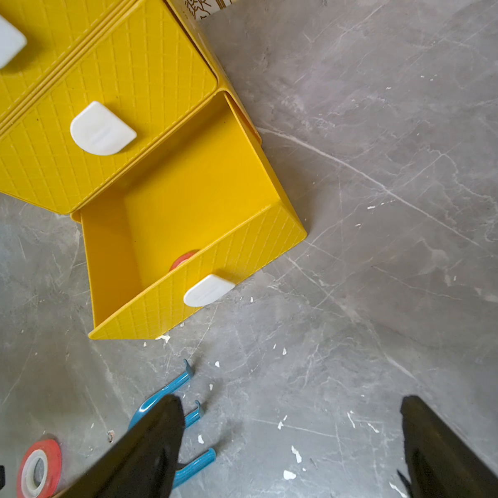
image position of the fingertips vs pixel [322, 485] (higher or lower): higher
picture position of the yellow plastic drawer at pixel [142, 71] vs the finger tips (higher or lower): higher
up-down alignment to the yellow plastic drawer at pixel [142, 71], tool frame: up by 4.2 in
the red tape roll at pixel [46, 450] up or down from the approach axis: down
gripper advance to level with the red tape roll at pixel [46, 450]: 4.2 in
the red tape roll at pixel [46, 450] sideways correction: left by 9.8 in
